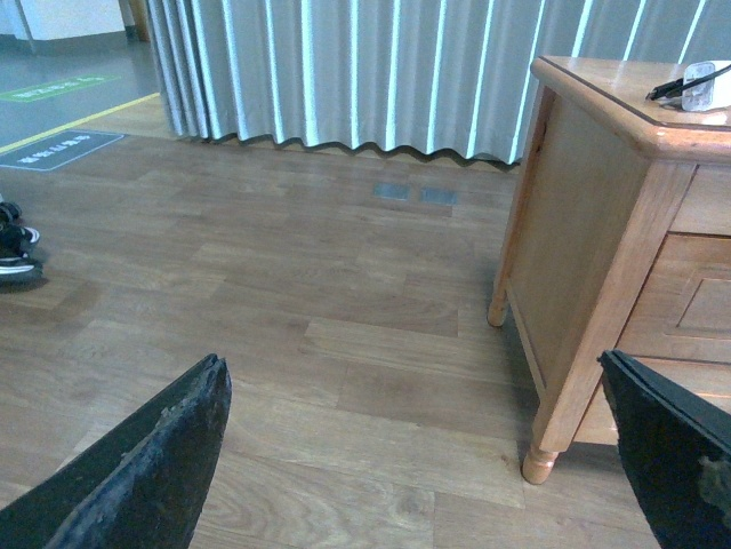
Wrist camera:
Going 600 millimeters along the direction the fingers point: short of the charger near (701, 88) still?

nope

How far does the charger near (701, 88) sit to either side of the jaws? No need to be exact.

29 centimeters to the right

